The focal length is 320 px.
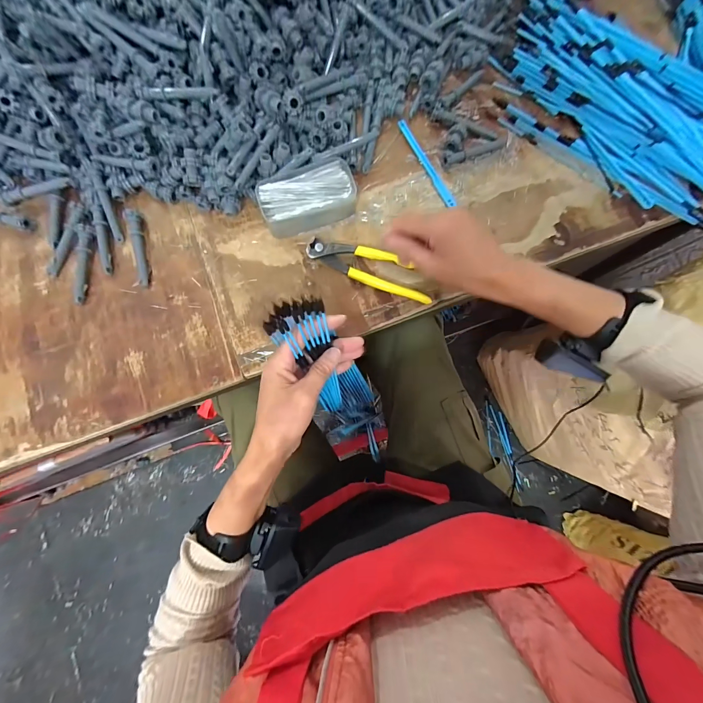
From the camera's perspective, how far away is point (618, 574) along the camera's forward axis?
190 mm

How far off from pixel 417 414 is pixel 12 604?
1.576 m

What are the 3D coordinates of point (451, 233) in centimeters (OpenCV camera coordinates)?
(9.6, -11.2, 30.6)

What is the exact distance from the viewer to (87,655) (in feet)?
3.409

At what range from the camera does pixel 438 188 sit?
1.427 ft

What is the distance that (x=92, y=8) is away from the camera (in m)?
0.377

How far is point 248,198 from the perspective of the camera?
423 mm

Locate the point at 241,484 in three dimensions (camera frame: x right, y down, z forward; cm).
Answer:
(-10.0, 12.1, 29.2)

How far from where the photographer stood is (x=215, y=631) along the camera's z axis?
12.51 inches

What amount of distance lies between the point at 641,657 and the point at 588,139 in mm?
568

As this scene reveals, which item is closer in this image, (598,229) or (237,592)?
(237,592)

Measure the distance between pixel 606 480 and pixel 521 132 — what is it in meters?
0.693

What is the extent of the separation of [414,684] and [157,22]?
677 mm

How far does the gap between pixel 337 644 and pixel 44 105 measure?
0.634 metres

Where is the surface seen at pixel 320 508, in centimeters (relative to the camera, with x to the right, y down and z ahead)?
(-4.5, 22.5, 46.2)

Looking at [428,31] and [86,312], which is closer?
[86,312]

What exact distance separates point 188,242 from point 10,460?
32.3cm

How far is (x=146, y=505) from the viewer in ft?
3.639

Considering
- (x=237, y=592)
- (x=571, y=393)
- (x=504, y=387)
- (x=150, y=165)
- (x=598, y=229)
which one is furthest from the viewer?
(x=504, y=387)

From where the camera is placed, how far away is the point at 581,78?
16.85 inches

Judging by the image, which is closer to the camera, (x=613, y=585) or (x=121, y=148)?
(x=613, y=585)

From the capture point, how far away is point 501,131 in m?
0.454

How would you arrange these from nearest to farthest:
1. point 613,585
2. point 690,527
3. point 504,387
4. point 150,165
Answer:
point 613,585
point 690,527
point 150,165
point 504,387
